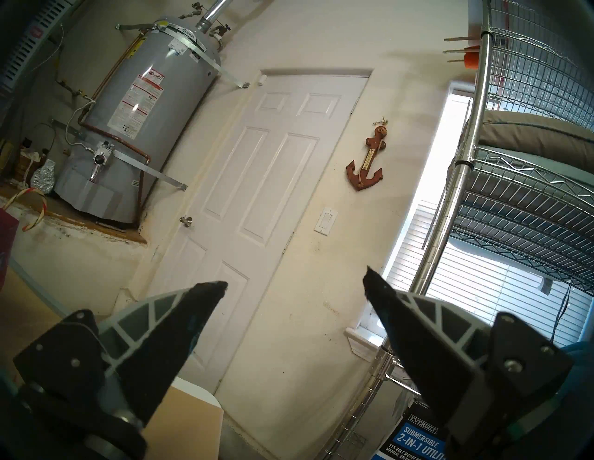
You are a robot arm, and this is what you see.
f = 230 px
depth at the surface at column 435, row 393 = 6 cm.
dist the surface at column 435, row 393 to the surface at column 336, row 342 = 86 cm.
depth at the surface at column 442, row 228 = 31 cm.
camera range to the surface at column 308, row 271 = 97 cm.
the surface at column 394, row 125 vs the surface at column 151, row 265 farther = The surface at column 151, row 265.
the surface at column 442, row 228 → the surface at column 465, row 63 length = 84 cm.
